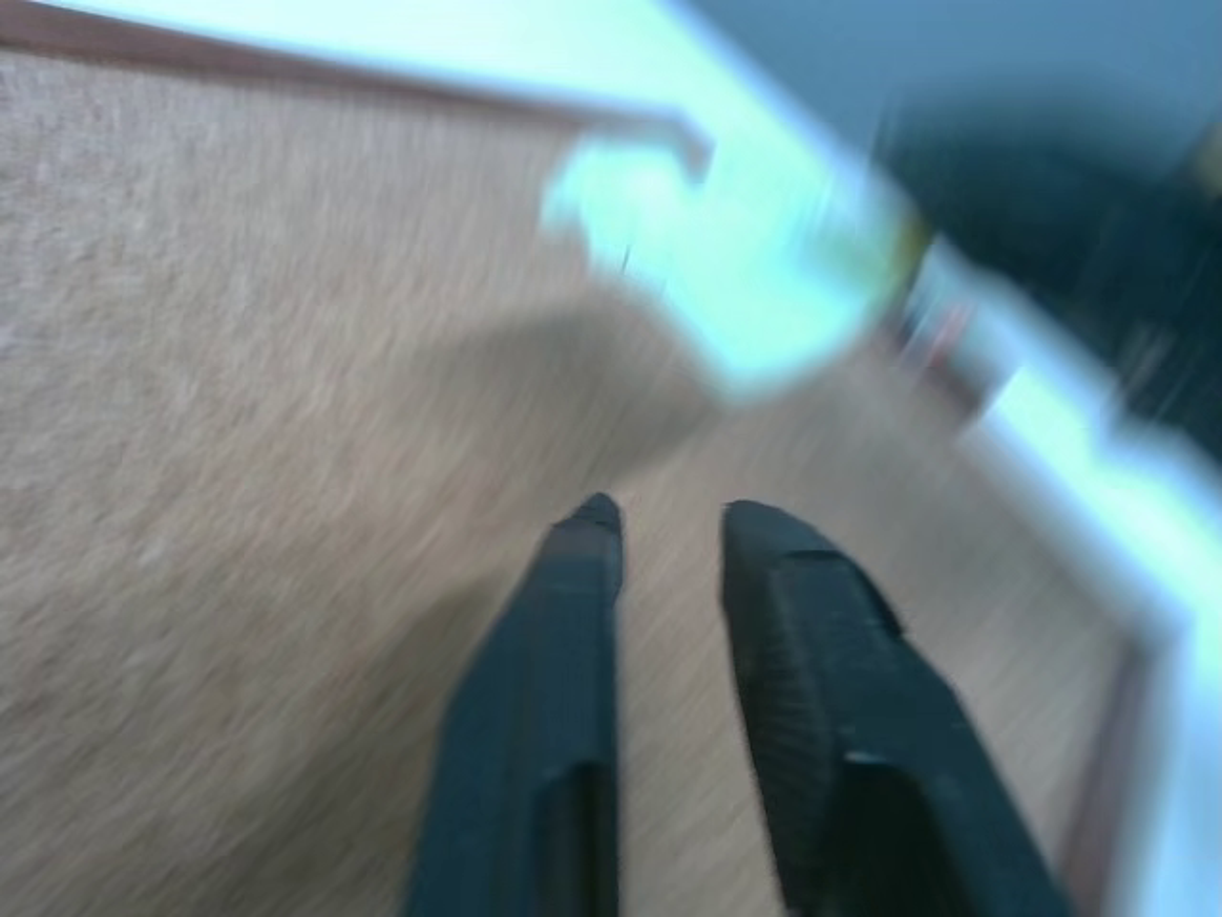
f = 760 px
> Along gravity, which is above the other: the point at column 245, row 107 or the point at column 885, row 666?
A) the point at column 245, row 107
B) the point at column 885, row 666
B
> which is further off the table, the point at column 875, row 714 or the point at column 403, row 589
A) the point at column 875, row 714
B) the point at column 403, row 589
A
